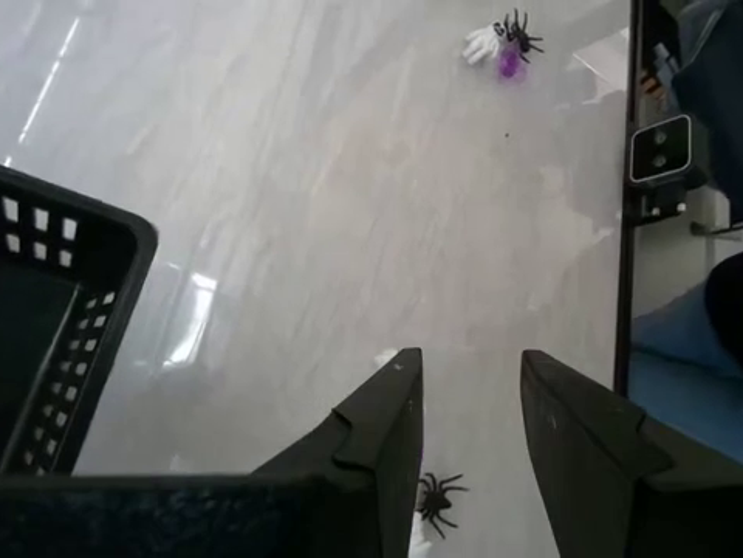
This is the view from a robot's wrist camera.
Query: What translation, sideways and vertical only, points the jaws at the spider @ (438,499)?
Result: 1 centimeter left / 13 centimeters down
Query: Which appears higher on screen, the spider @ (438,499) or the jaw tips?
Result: the jaw tips
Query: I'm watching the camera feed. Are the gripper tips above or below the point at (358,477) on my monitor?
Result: above
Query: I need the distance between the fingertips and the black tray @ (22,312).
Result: 15 centimeters
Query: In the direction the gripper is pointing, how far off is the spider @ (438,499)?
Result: 10 centimeters
